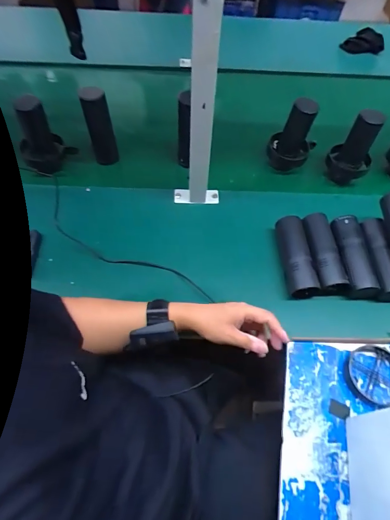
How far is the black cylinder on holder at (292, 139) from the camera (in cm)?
75.2
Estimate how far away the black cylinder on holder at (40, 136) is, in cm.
72.0
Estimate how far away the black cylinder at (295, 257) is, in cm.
65.5
